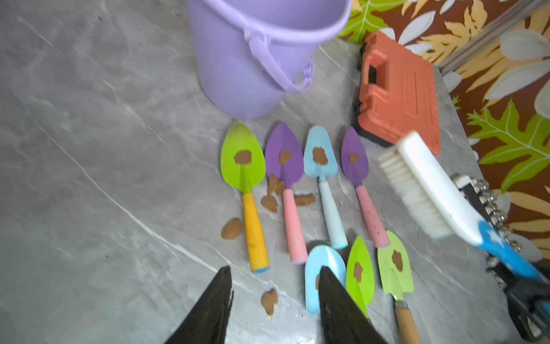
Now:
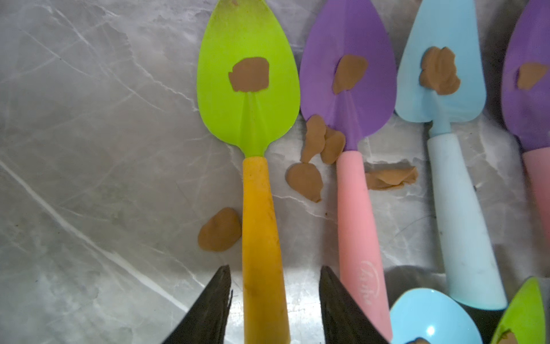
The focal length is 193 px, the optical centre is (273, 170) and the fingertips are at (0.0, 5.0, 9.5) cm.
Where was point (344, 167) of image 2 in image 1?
[285, 196]
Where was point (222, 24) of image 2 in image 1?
[231, 137]
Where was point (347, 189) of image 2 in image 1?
[287, 205]
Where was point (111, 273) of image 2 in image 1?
[176, 256]
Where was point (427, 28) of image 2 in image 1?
[313, 139]
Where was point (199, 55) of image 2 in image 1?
[221, 149]
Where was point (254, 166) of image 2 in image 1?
[247, 197]
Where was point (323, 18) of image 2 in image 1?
[273, 135]
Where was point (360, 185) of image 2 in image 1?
[292, 203]
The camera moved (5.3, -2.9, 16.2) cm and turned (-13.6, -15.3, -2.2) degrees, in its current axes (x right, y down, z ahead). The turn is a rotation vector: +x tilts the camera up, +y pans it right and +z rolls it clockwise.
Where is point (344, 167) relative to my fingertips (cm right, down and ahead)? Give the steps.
In image 1: (285, 196)
Lens distortion: small, but non-square pixels can throw off triangulation
Estimated depth ≈ 12.9 cm
Right of the camera = (x - centre x) × depth / focal length = (344 - 273) × 12.9 / 193 = 4.7 cm
Down from the camera = (y - centre y) × depth / focal length = (167 - 170) × 12.9 / 193 = -0.2 cm
From the fingertips = (right, down, depth) - fingertips = (4.7, -0.2, 12.9) - (0.0, 5.0, 9.5) = (4.7, -5.2, 3.4) cm
Is that point where the fingertips would close? no
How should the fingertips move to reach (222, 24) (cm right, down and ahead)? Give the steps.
In image 1: (231, 137)
Lens distortion: small
Corrected for the turn = (231, 137) rotated by (13.6, 15.3, 2.2) degrees = (285, 87)
Shift in x = 285 - 222 = 63 px
Pixels from centre = 285 - 273 = 12 px
Depth = (focal length × move right - pixels from centre × move ahead) / shift = (193 × 5.3 - 12 × 16.2) / 63 = (1022.9 - 194.4) / 63 = 828.5 / 63 = 13.2 cm
Right of the camera ≈ -3.5 cm
Down from the camera ≈ -9.4 cm
From the fingertips = (right, down, depth) - fingertips = (-3.5, -9.4, 13.2) - (0.0, 5.0, 9.5) = (-3.5, -14.4, 3.7) cm
Is that point where the fingertips would close? no
